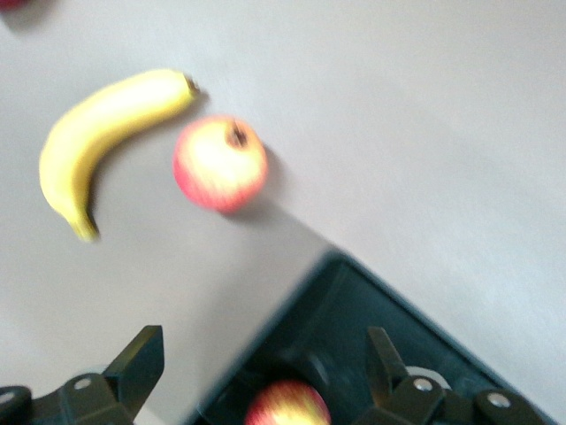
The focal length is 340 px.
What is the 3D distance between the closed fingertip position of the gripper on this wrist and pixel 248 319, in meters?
0.179

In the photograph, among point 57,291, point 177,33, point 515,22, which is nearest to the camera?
point 515,22

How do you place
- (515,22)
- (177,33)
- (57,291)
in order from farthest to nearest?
1. (57,291)
2. (177,33)
3. (515,22)

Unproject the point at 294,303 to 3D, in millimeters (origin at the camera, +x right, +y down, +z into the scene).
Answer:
(8, 84, 331)

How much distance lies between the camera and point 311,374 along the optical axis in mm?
332

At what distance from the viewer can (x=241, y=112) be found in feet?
1.077

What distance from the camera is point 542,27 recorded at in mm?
292

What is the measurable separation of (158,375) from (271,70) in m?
0.274

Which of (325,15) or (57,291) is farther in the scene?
(57,291)

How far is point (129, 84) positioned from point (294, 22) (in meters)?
0.162

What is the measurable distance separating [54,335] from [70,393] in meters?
0.332

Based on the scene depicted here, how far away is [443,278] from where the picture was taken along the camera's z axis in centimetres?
31.2

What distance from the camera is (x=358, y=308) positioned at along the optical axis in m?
0.323

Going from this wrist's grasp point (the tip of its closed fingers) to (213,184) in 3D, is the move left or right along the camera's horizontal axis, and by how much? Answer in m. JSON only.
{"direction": "left", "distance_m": 0.045}

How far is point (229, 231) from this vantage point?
13.19 inches

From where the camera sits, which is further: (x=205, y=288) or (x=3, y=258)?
(x=3, y=258)

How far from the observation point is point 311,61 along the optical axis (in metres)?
0.317

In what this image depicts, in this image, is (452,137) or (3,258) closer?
(452,137)

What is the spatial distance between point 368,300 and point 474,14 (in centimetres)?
27.2

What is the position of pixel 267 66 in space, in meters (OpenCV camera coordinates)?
(-0.017, -0.141, 0.323)

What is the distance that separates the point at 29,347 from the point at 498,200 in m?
0.497

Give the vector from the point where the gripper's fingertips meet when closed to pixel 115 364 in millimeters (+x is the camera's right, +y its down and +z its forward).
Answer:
(-48, -11, -47)

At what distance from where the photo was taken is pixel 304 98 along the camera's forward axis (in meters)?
0.320

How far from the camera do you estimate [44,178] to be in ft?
1.053

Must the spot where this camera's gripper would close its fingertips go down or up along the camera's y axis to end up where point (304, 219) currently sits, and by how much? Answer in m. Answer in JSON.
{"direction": "up", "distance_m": 0.060}

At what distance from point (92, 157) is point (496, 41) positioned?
1.264 feet

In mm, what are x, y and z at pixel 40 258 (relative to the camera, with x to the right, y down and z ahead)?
(-263, 45, 363)
